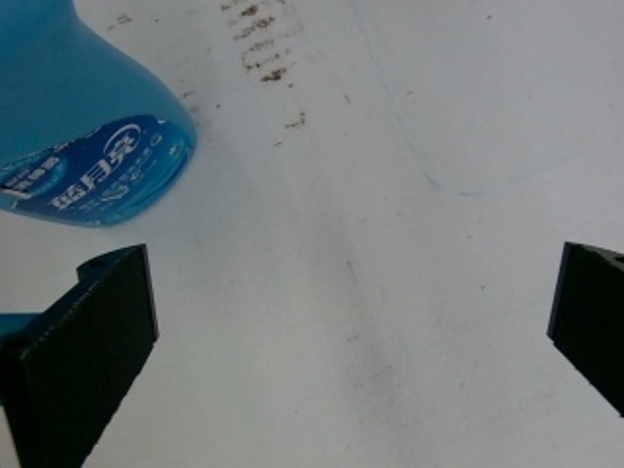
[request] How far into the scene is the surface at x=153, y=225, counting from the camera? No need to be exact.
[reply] About 26 cm.
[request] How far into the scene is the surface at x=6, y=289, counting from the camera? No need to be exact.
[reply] About 25 cm.
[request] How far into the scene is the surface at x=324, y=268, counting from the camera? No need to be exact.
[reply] About 26 cm.
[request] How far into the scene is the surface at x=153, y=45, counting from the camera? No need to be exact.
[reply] About 27 cm.
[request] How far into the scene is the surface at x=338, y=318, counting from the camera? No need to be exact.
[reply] About 26 cm.
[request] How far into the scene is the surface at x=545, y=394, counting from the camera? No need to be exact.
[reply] About 26 cm.
